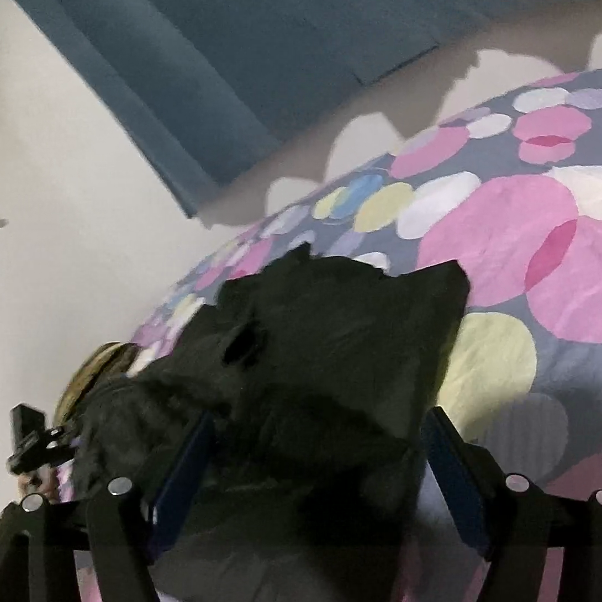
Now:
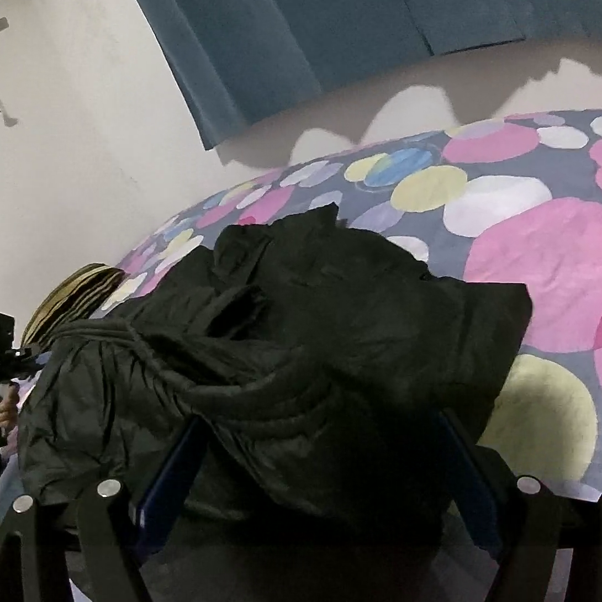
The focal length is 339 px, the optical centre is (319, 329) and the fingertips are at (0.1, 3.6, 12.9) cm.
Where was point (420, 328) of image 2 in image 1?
[377, 317]
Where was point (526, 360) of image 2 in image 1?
[471, 317]
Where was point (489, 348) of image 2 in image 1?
[434, 317]
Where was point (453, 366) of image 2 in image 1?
[407, 339]
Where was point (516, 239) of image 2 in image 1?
[455, 227]
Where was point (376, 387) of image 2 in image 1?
[349, 369]
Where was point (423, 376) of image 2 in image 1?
[383, 353]
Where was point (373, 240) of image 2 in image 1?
[340, 262]
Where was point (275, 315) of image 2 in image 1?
[272, 339]
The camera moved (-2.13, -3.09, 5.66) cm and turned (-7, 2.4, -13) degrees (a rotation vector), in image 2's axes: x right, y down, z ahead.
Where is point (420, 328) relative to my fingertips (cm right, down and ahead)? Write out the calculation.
Match in image 1: (377, 317)
Lens distortion: small
With the camera's turn undone = (377, 317) rotated by (7, -2.4, 13) degrees = (369, 288)
Shift in x = 369 - 420 = -51 px
Pixels from centre = 369 - 319 = 50 px
Depth = (focal length * move right - pixels from centre * move ahead) / shift = (339 * (-2.13) - 50 * 5.66) / (-51) = (-722.07 - 283) / (-51) = -1005.07 / (-51) = 19.7 cm
Right of the camera ≈ 6.0 cm
Down from the camera ≈ -0.1 cm
Offset = (right, down, depth) - fingertips = (6.0, -0.1, 19.7) - (0.1, 3.6, 12.9) = (5.9, -3.7, 6.8) cm
Would the fingertips close on that exact spot? no
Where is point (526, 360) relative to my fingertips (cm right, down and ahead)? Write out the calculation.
Match in image 1: (471, 317)
Lens distortion: too large to triangulate
Estimated depth ≈ 17.3 cm
Right of the camera ≈ 12.2 cm
Down from the camera ≈ 1.8 cm
Offset = (right, down, depth) - fingertips = (12.2, 1.8, 17.3) - (0.1, 3.6, 12.9) = (12.1, -1.8, 4.4) cm
Would the fingertips close on that exact spot? no
